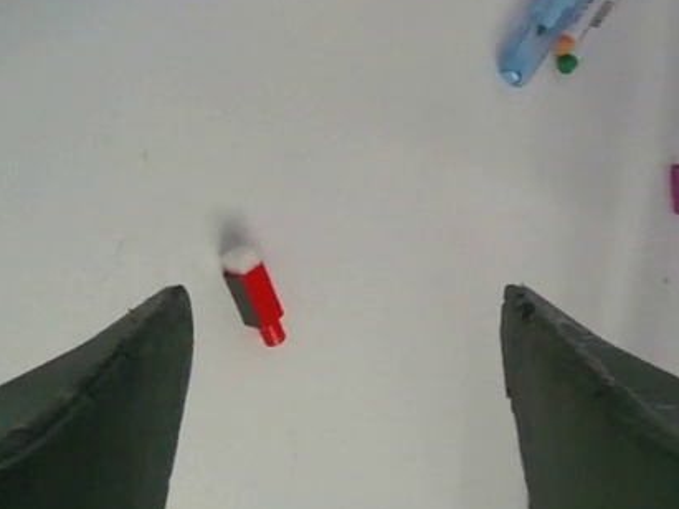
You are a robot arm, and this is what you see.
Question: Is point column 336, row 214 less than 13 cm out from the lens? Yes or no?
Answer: no

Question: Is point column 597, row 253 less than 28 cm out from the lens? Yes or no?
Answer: no

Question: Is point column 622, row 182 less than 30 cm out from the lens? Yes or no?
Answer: no

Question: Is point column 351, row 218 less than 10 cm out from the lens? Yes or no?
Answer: no

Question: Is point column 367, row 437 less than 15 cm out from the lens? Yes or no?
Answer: no

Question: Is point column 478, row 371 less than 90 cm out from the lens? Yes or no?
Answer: yes

